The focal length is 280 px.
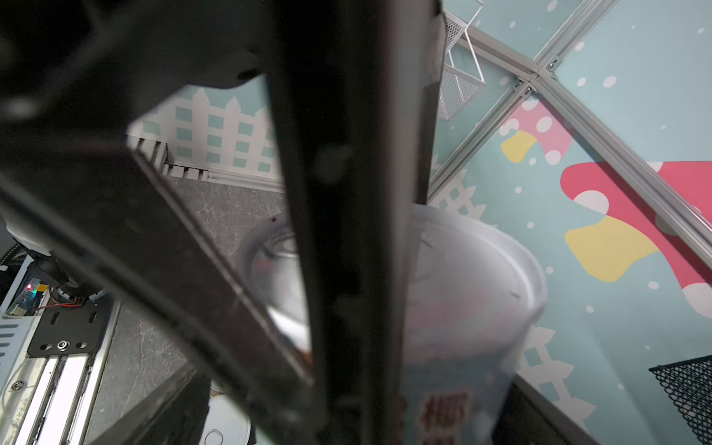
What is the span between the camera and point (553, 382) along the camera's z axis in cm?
56.5

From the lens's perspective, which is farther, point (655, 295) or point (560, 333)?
point (560, 333)

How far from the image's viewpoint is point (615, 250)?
0.504m

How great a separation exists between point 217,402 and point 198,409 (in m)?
0.332

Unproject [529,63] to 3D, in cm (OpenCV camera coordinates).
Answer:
(37.1, -32.2, 60.8)

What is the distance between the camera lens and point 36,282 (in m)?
0.376

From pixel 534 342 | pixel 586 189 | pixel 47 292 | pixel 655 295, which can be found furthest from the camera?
pixel 534 342

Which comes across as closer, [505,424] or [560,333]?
[505,424]

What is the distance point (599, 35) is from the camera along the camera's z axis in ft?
1.811

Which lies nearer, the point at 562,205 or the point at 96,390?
the point at 96,390

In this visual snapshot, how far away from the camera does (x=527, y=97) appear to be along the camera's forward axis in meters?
0.662

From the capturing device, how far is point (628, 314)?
0.481 meters

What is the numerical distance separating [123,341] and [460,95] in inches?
24.69

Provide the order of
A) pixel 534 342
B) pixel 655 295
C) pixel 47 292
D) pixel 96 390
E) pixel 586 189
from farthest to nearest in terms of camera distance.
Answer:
pixel 534 342 → pixel 586 189 → pixel 655 295 → pixel 47 292 → pixel 96 390

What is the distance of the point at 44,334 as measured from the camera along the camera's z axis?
34.9 centimetres

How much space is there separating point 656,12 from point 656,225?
0.338 m

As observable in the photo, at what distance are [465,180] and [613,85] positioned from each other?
34.3cm

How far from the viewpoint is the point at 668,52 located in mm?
470

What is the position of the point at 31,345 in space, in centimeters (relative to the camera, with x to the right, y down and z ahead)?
(-41.7, 14.8, 33.9)

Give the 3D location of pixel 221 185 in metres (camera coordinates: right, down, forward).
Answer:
(-0.300, -0.077, 0.602)

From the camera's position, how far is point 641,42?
49.8 centimetres

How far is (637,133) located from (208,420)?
30.56 inches

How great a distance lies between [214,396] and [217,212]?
0.327 m
